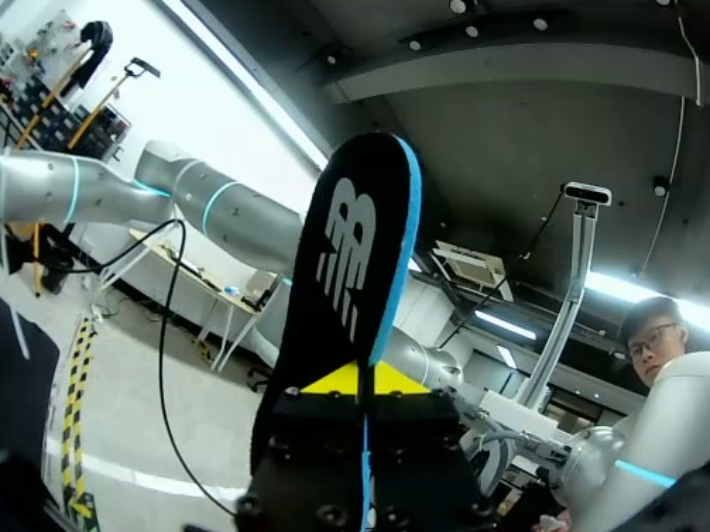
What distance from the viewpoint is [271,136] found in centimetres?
299.9

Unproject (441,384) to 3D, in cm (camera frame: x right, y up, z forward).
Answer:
(16.0, -22.4, 51.3)

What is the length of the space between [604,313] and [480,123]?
10.575 ft

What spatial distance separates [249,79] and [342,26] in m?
1.023

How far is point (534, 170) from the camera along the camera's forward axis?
2.446m

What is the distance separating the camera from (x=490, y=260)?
3323 mm

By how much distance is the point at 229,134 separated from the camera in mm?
2692

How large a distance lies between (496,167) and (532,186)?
1.480 feet

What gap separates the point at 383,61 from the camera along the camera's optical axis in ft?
6.739

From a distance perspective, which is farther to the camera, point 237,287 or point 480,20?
point 237,287

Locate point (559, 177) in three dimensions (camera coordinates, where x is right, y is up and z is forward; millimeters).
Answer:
(1962, 841, 2273)

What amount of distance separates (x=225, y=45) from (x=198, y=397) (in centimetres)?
305.3

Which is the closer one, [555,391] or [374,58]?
[374,58]

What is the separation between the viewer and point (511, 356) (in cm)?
528.8

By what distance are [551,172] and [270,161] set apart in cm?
294.8

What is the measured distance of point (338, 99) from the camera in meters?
2.725

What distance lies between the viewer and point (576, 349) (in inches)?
165.31

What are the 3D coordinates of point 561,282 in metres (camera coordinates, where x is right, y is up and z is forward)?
(2.952, -0.269, 3.534)

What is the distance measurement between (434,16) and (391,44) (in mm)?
545

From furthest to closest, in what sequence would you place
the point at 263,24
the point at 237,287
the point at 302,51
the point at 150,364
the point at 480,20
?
the point at 237,287 > the point at 302,51 > the point at 263,24 > the point at 150,364 > the point at 480,20

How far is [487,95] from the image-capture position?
2091 mm

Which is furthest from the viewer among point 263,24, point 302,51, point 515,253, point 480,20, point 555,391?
point 555,391

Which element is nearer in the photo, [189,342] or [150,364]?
[150,364]
